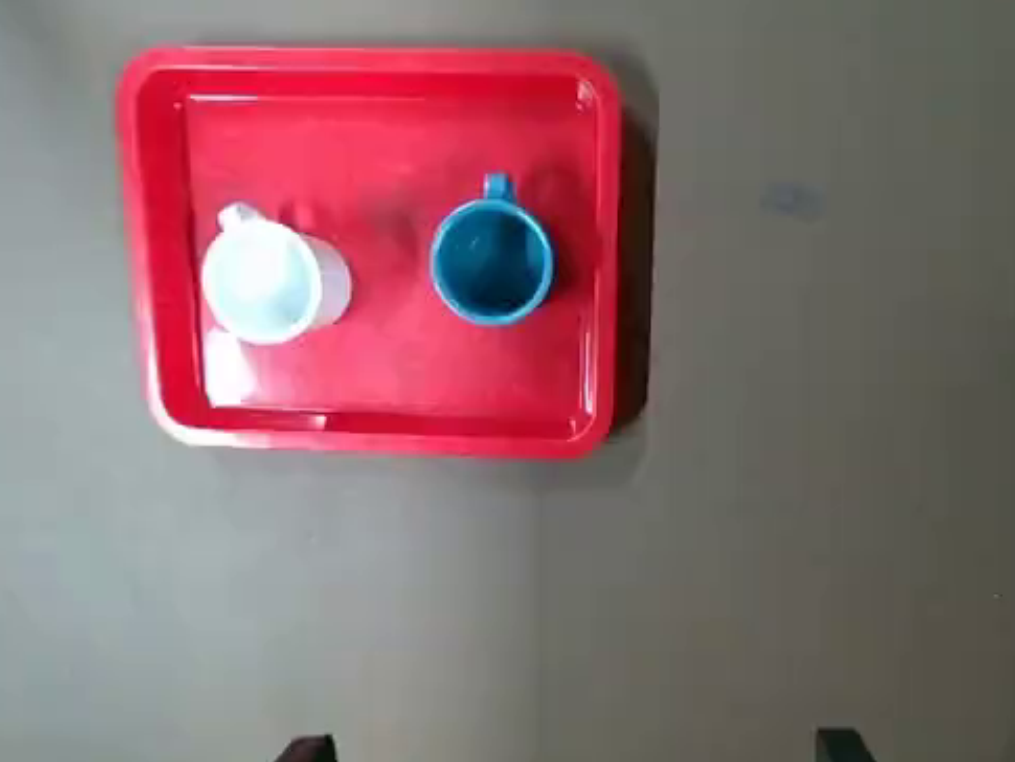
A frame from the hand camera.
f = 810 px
- the red tray camera distance (centimeters): 59.1
- width of the red tray (centimeters): 35.5
- the blue cup near (492,264) depth value (centimeters): 56.0
- depth at the white cup near (273,283) (centimeters): 54.5
